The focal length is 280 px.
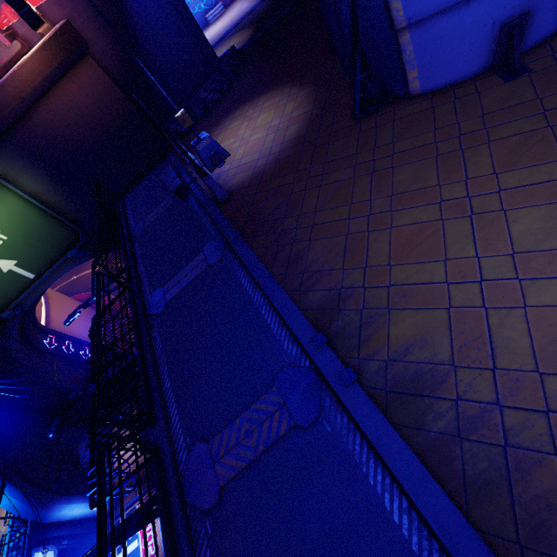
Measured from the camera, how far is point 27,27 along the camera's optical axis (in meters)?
12.5

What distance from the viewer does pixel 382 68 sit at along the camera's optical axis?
22.3 ft

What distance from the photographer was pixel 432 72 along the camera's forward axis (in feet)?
21.3

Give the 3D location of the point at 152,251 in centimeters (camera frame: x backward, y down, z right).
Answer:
(-1023, -97, -462)

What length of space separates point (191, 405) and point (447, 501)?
15.2ft

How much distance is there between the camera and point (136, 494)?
20234mm

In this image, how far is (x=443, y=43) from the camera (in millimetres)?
5898

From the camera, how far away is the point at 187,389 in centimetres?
612

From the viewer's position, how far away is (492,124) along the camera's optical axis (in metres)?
5.62

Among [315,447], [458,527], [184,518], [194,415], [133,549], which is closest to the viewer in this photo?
[458,527]

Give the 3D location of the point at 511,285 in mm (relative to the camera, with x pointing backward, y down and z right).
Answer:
(-4031, 94, 3370)

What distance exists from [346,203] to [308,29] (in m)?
13.1

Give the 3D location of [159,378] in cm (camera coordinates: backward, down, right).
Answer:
(-673, 241, -287)

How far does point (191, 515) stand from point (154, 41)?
1989 centimetres

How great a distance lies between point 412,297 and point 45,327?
28.0 m

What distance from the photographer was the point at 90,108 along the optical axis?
12734 mm

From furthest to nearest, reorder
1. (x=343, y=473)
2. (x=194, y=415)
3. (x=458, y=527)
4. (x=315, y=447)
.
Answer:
(x=194, y=415) → (x=315, y=447) → (x=343, y=473) → (x=458, y=527)

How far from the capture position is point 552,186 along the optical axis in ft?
14.6

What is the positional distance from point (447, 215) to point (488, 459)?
12.4ft

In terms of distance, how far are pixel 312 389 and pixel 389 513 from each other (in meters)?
1.83

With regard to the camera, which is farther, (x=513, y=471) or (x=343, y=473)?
(x=343, y=473)

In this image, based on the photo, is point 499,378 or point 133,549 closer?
point 499,378

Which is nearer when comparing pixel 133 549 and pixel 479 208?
pixel 479 208
